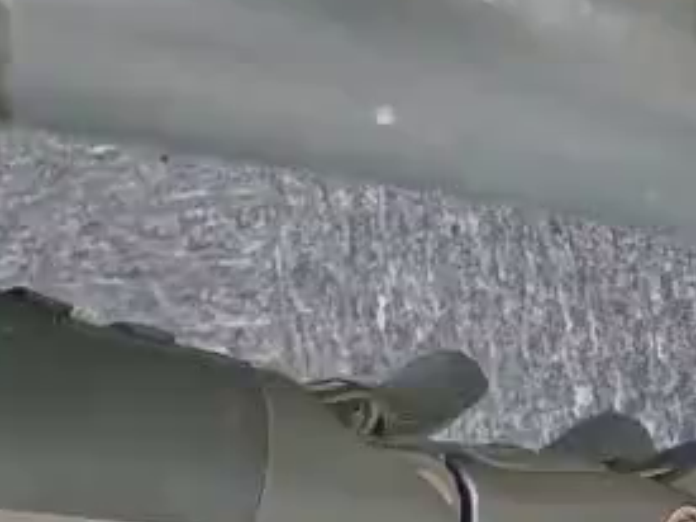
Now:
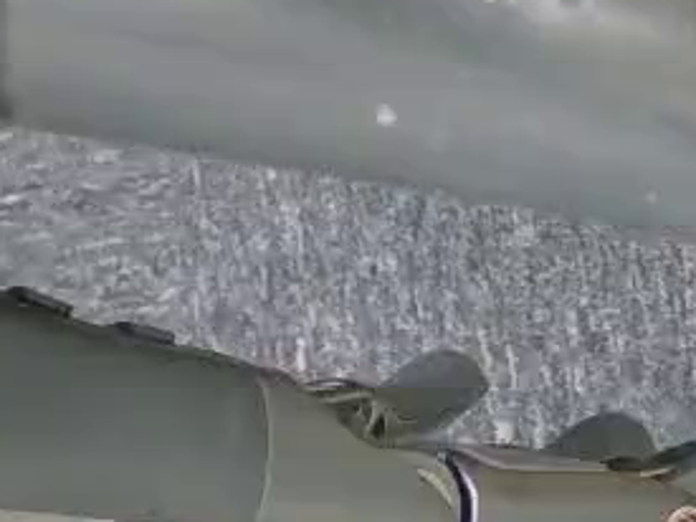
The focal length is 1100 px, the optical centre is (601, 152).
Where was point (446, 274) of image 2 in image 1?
[528, 236]
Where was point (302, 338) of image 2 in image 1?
[383, 295]
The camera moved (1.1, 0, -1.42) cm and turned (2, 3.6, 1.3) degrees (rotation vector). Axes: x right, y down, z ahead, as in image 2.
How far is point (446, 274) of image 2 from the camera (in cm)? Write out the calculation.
In image 1: (528, 236)
Lens distortion: small
Corrected for the turn = (528, 236) rotated by (-2, -3.6, -1.3) degrees = (460, 278)
Disparity in x = 460 - 446 = 14 px
Pixels from centre = 460 - 601 = -141 px
Depth = (focal length * move right - pixels from centre * move ahead) / disparity = (1100 * 1.1 - (-141) * (-1.42)) / 14 = (1210 - 200.22) / 14 = 1009.78 / 14 = 72.1 cm
